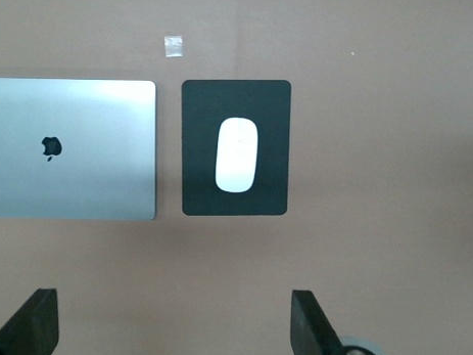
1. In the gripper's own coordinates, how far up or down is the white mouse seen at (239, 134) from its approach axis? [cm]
4.7 centimetres up
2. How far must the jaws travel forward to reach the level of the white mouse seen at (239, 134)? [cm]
~44.0 centimetres
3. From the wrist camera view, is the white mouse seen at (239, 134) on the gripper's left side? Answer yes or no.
no
